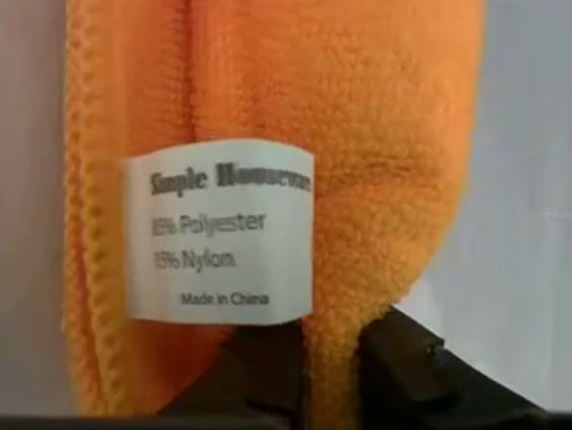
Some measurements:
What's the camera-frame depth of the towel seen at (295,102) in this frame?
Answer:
8.7 cm
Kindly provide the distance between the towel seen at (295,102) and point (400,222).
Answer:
2.6 cm
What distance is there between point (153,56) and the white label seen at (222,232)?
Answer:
3.3 cm
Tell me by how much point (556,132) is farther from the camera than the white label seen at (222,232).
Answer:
12.1 cm
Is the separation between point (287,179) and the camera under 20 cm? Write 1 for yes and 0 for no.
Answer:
1
